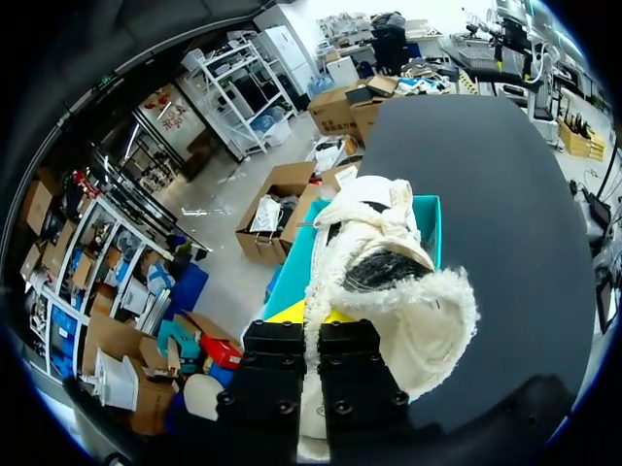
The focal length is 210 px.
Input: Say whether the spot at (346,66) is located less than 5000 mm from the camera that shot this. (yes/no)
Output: Yes.
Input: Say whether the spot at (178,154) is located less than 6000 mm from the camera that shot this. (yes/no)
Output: Yes.
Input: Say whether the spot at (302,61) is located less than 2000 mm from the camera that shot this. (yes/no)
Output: No.
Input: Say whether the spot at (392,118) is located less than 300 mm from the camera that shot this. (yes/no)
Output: No.
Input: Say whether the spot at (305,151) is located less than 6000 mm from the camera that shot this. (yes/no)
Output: Yes.
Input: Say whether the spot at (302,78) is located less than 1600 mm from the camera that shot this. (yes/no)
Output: No.
